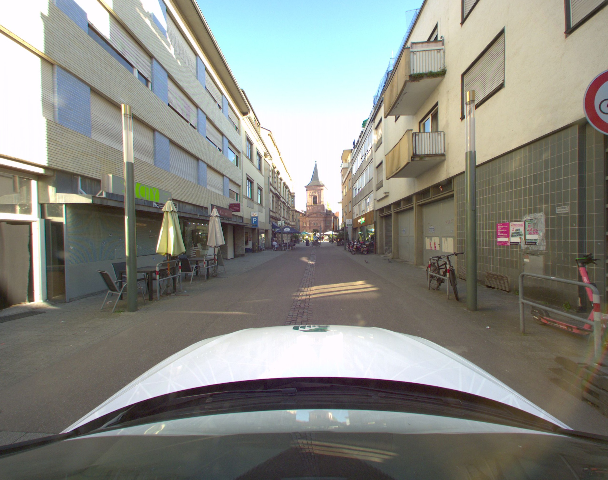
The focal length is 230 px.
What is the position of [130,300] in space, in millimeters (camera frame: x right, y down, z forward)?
(-4563, 1555, 5833)

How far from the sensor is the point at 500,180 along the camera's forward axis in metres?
6.20

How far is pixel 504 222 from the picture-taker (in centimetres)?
613

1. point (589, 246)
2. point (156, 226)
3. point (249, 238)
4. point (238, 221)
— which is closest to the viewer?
point (589, 246)

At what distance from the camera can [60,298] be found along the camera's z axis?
5711 mm

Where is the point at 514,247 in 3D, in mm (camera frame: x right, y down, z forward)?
(5282, 230, 5816)

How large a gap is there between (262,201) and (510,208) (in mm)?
24067

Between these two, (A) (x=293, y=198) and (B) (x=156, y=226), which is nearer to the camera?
(B) (x=156, y=226)

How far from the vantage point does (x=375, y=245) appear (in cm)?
1944

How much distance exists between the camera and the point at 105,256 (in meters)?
6.73

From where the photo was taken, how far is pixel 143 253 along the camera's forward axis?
8275 mm

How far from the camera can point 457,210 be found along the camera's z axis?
817 cm

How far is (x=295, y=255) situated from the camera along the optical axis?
65.0ft

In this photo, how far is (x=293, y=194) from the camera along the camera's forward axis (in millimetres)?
57856

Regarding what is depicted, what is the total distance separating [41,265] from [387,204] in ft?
53.8

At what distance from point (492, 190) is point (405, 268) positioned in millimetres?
5132

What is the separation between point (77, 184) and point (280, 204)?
35.5 m

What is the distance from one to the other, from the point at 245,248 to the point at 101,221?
13.1m

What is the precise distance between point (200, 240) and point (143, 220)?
26.4 ft

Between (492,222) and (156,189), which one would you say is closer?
(492,222)

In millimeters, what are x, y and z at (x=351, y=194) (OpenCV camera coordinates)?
(6257, -6299, 32714)

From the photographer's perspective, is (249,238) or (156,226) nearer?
(156,226)

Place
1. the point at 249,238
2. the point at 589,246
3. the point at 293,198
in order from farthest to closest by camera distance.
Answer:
1. the point at 293,198
2. the point at 249,238
3. the point at 589,246
